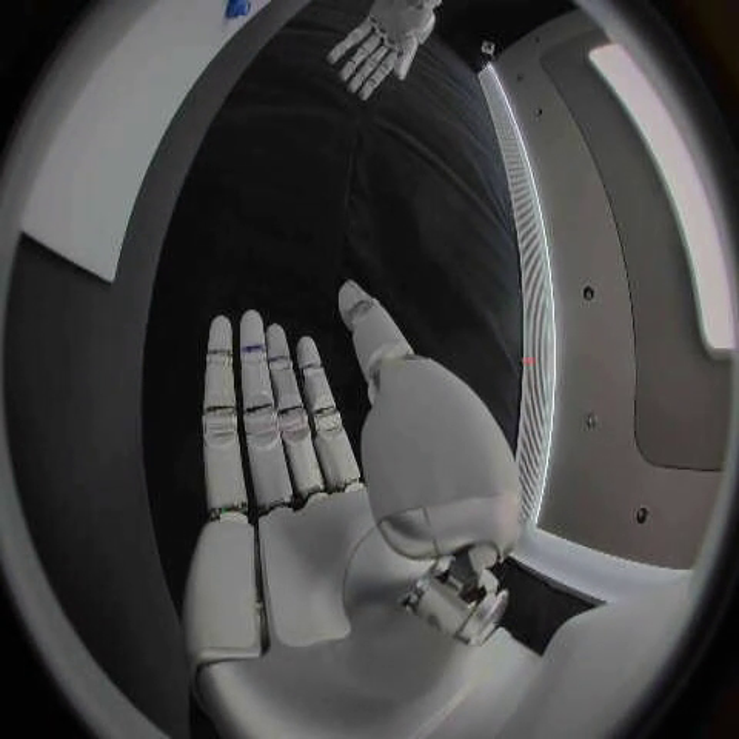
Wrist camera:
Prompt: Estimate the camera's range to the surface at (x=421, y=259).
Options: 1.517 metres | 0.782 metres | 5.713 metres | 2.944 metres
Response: 0.782 metres

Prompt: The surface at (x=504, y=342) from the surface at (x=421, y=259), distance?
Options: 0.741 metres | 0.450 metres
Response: 0.741 metres

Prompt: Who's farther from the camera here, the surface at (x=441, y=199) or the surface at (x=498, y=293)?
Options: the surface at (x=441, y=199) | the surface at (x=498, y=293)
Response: the surface at (x=498, y=293)

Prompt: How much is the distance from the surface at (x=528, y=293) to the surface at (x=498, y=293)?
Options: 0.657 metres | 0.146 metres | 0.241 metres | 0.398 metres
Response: 0.398 metres

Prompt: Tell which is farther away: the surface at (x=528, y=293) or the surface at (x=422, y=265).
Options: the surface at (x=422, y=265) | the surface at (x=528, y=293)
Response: the surface at (x=528, y=293)

